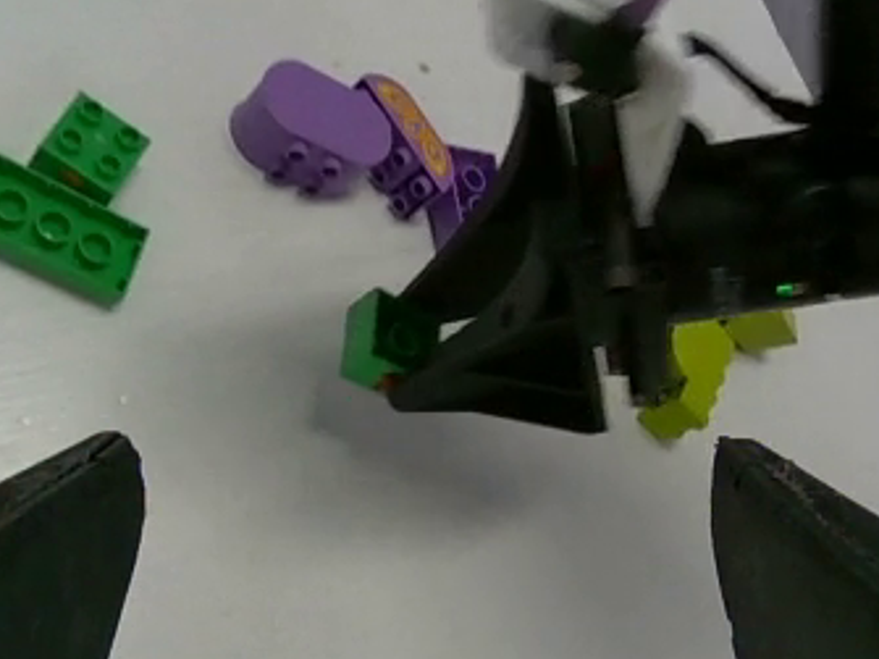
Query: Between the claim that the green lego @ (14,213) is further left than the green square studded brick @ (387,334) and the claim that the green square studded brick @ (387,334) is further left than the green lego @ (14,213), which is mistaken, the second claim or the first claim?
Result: the second claim
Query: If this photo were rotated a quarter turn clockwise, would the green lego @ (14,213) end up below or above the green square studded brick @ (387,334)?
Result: above
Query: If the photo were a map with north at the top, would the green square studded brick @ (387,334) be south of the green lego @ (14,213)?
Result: yes
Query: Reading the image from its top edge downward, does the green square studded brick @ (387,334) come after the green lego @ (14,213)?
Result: yes
